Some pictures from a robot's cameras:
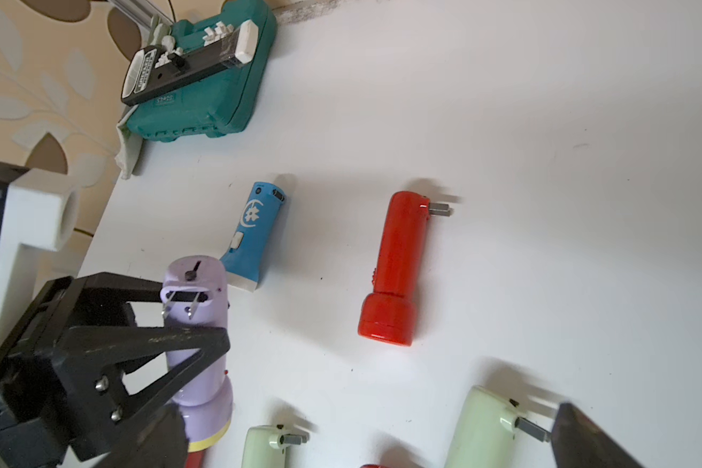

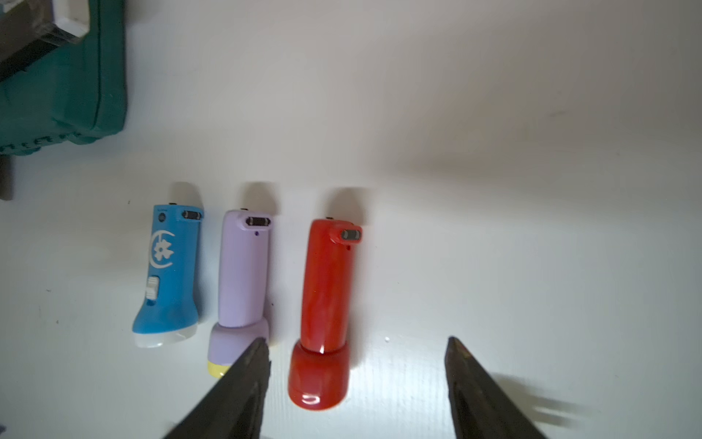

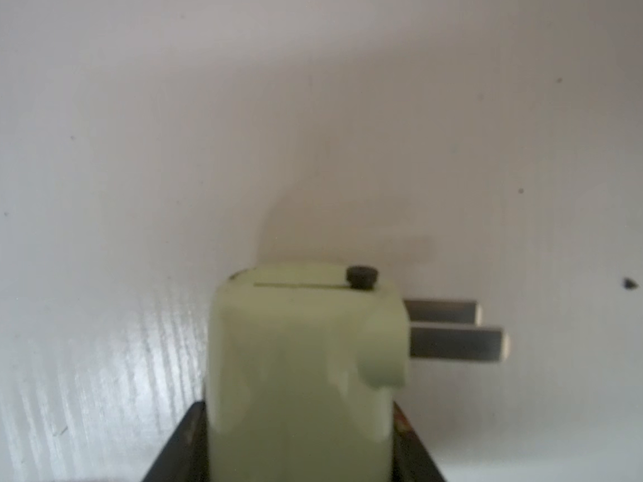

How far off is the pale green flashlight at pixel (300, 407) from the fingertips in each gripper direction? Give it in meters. right 0.001, up 0.026, back 0.014
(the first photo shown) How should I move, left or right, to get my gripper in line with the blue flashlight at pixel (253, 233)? left
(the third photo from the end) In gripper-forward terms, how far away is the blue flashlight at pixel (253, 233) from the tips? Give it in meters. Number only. 0.287
